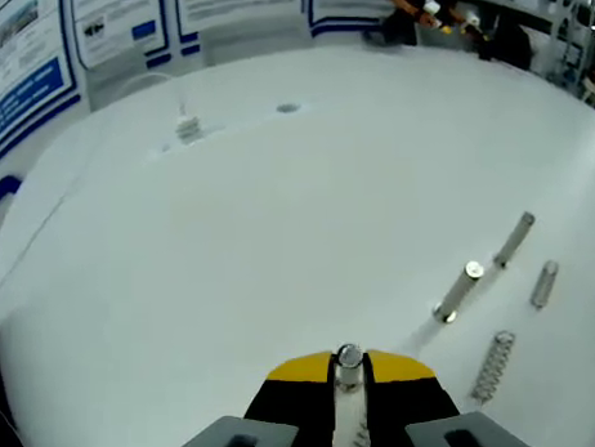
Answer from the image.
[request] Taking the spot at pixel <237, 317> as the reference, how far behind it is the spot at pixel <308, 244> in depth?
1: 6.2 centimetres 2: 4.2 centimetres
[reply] 2: 4.2 centimetres
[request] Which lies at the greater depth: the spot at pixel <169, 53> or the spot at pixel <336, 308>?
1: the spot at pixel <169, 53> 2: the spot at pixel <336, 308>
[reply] 1: the spot at pixel <169, 53>
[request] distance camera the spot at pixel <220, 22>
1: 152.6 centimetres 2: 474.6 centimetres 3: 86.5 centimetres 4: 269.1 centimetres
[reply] 1: 152.6 centimetres
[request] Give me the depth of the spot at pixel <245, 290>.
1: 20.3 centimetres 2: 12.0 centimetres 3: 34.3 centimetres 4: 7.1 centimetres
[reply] 1: 20.3 centimetres
